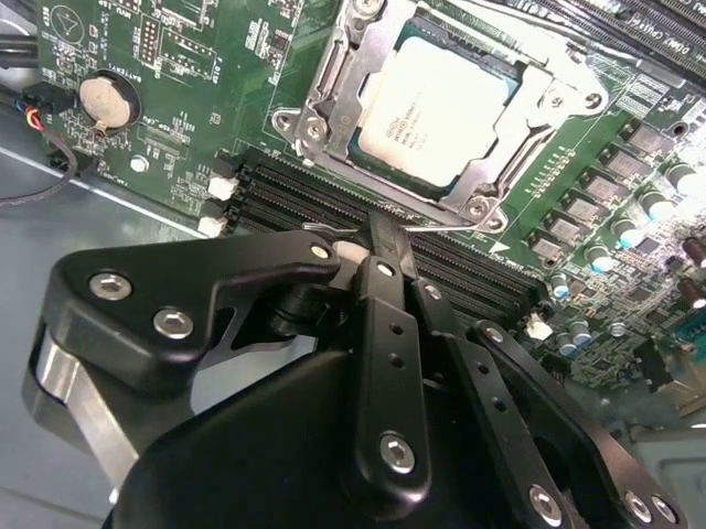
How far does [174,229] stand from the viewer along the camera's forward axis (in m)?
0.20

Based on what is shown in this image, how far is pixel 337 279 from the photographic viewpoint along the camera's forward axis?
117 millimetres

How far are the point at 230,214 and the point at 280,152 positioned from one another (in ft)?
0.11

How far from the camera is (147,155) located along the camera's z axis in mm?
189

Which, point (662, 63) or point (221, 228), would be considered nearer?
point (662, 63)

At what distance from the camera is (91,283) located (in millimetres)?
71

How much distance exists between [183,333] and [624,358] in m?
0.23

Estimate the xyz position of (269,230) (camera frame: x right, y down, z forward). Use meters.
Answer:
(-0.037, -0.014, 0.198)

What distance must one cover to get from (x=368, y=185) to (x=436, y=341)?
91mm

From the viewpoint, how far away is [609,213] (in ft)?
0.57

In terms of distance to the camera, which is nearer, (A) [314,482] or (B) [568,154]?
(A) [314,482]

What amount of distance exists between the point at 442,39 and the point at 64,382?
0.14 meters

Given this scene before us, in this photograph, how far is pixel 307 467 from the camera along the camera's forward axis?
0.212 ft

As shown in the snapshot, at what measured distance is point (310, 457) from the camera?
0.07 metres

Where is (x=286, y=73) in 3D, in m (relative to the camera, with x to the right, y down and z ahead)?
(-0.024, -0.069, 0.159)

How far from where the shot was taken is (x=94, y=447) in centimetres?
6.9

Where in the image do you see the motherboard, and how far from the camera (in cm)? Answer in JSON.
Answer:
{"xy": [186, 56], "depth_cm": 16.0}

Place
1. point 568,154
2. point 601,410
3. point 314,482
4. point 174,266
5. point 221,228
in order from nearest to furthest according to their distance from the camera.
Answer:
point 314,482 < point 174,266 < point 568,154 < point 221,228 < point 601,410
